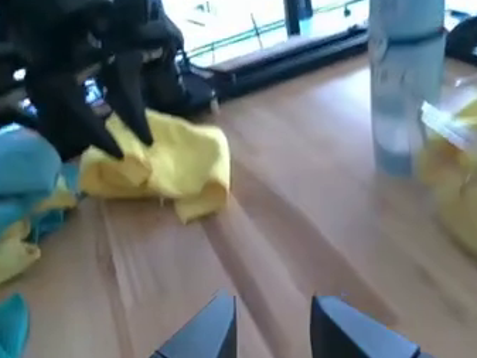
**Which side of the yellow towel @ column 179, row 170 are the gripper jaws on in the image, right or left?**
right

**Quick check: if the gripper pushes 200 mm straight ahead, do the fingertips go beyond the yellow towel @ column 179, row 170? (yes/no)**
no

